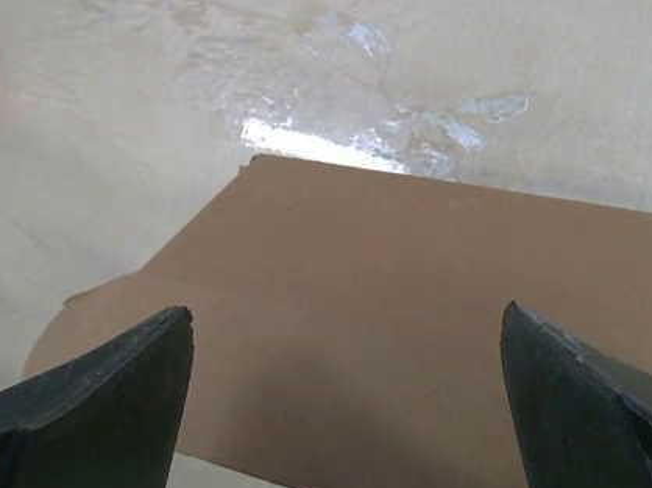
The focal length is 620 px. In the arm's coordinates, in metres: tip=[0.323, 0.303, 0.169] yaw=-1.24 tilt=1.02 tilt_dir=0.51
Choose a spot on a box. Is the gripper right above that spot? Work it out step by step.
Box: at (348, 290)
Where the gripper would land: (385, 318)
Gap right in the image ≈ -0.015 m
Gap up in the image ≈ 0.009 m
Image right, in the arm's axes = (cos(yaw), sin(yaw)) = (cos(-1.24), sin(-1.24)) = (0.325, -0.946)
Image up, in the arm's axes = (-sin(yaw), cos(yaw)) = (0.946, 0.325)
Move = gap right · image right + gap up · image up = -0.015 · (0.325, -0.946) + 0.009 · (0.946, 0.325) = (0.004, 0.017) m
Target = tip + move = (0.323, 0.303) + (0.004, 0.017) = (0.327, 0.320) m
Length of the move = √(0.004² + 0.017²) = 0.017 m
Lined up (within 0.02 m)? 0.017 < 0.02, so yes
